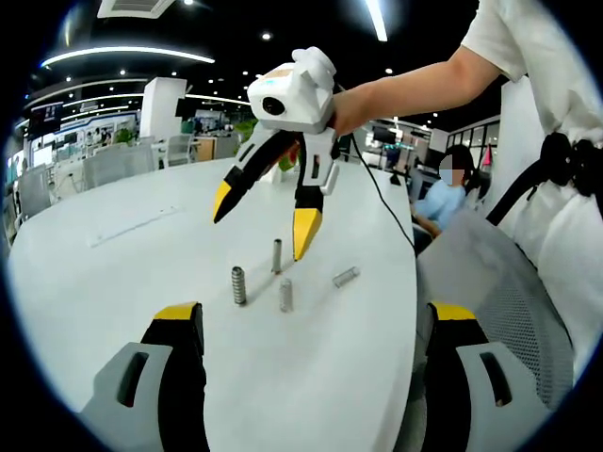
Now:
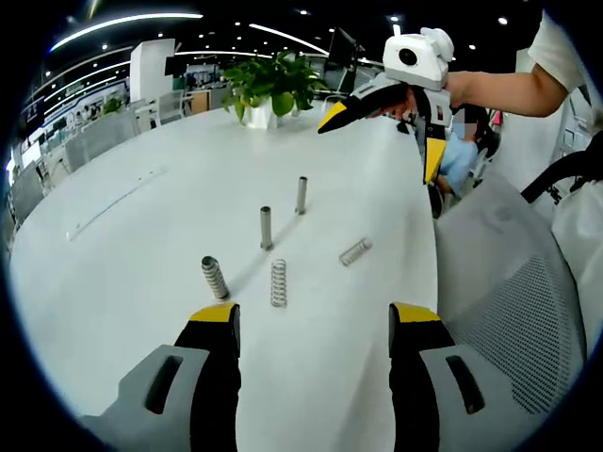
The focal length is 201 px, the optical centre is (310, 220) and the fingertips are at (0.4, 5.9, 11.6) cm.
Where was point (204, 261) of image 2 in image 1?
[235, 269]
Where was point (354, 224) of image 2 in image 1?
[346, 257]
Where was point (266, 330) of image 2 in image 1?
[274, 329]
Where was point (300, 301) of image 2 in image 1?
[302, 312]
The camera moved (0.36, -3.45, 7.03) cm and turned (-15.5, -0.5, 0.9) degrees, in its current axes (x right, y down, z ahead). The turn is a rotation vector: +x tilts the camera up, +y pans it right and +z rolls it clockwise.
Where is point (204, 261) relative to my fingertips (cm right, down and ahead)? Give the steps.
Same point in image 1: (235, 269)
Lens distortion: large, but it has little effect on this depth
Without the rotation = (235, 269) rotated by (15.5, 0.5, -0.9) degrees = (239, 215)
Disparity in y = 215 - 261 = -46 px
Pixels from centre = 215 - 220 = -5 px
Depth = (focal length * move down - pixels from centre * move ahead) / disparity = (201 * (-3.45) - (-5) * 7.03) / (-46) = (-693.45 - (-35.15)) / (-46) = -658.3 / (-46) = 14.3 cm
Right of the camera ≈ -8.5 cm
Down from the camera ≈ 3.3 cm
Offset = (right, down, depth) - fingertips = (-8.5, 3.3, 14.3) - (0.4, 5.9, 11.6) = (-8.9, -2.6, 2.7) cm
Between the fingers? no
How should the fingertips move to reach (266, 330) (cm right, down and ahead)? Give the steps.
Same point in image 1: (274, 329)
Lens distortion: large, but it has little effect on this depth
Without the rotation = (274, 329) rotated by (15.5, 0.5, -0.9) degrees = (280, 267)
Disparity in y = 267 - 330 = -63 px
Pixels from centre = 267 - 220 = 47 px
Depth = (focal length * move down - pixels from centre * move ahead) / disparity = (201 * (-3.45) - 47 * 7.03) / (-63) = (-693.45 - 330.41) / (-63) = -1023.86 / (-63) = 16.3 cm
Right of the camera ≈ -4.1 cm
Down from the camera ≈ 10.2 cm
Offset = (right, down, depth) - fingertips = (-4.1, 10.2, 16.3) - (0.4, 5.9, 11.6) = (-4.5, 4.3, 4.7) cm
Between the fingers? no
